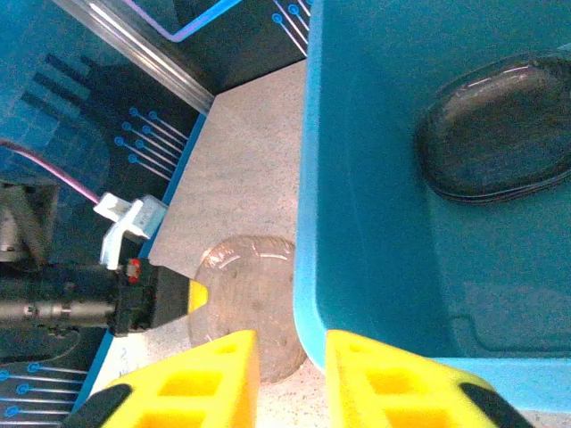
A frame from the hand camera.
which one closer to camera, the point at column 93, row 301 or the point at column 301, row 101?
the point at column 93, row 301
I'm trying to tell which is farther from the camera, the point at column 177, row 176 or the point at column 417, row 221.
the point at column 177, row 176
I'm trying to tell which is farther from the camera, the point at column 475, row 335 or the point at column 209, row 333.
the point at column 209, row 333
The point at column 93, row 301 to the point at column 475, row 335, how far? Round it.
31 centimeters
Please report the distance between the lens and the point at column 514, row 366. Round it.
11 centimeters
